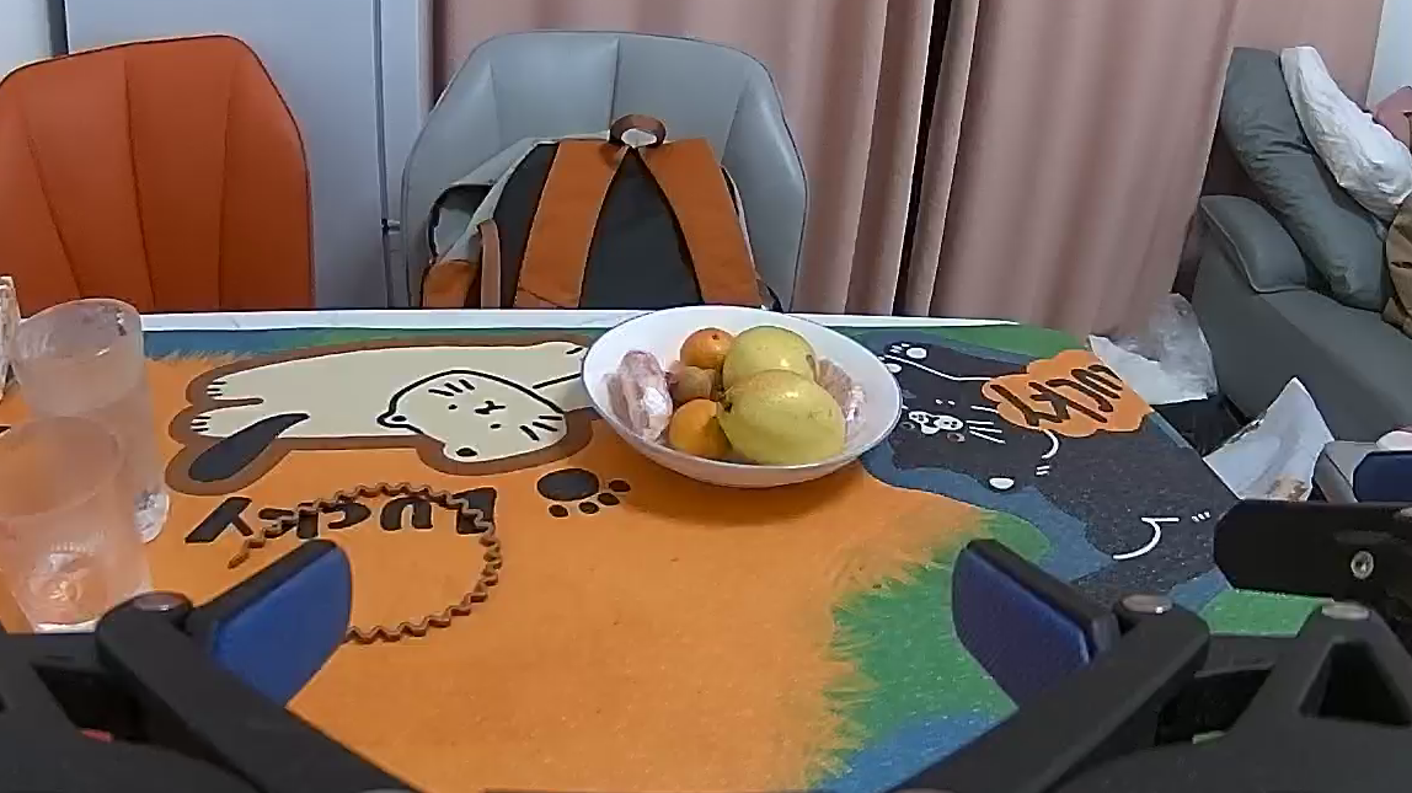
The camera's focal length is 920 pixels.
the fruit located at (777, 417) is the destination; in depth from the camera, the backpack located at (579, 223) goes closer
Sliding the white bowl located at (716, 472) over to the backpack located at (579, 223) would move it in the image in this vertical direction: up.
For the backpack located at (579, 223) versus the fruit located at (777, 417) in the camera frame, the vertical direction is up.
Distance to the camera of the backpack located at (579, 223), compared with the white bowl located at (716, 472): farther.
